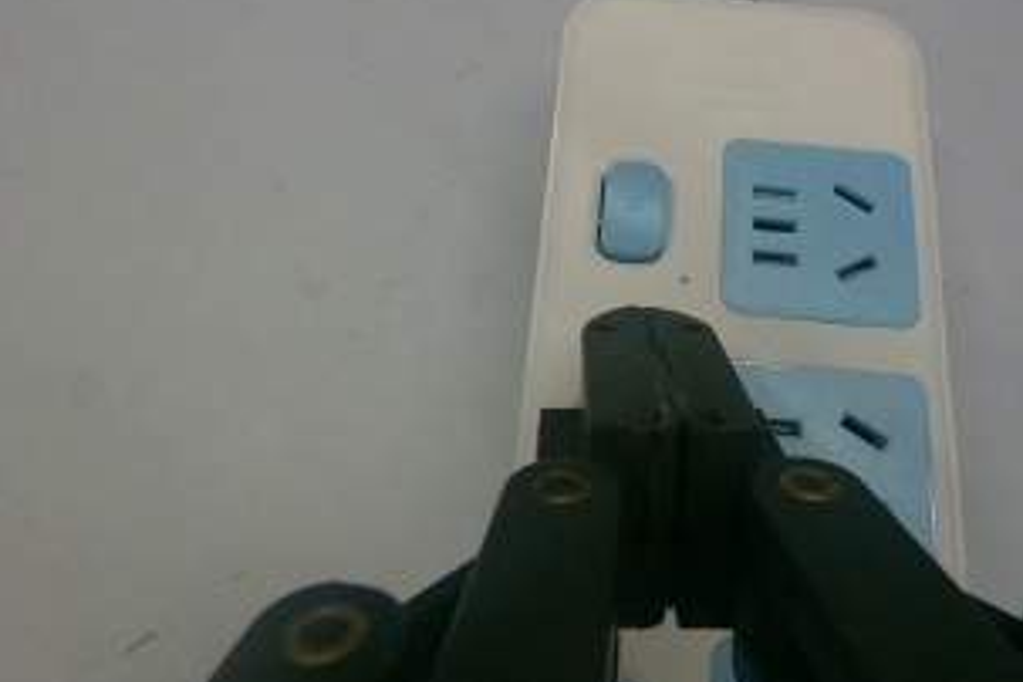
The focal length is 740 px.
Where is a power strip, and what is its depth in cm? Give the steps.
Location: (737, 214)
Edges: (540, 259), (940, 299)
Size in the image = √((940 - 540)² + (299 - 259)²) = 402 px
True size ≈ 6.8 cm
Distance from the camera = focal length · true size / size in the image = 740 · 6.8 / 402 = 12.5 cm
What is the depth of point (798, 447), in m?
0.115
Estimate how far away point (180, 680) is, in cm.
12.8
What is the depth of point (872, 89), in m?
0.138
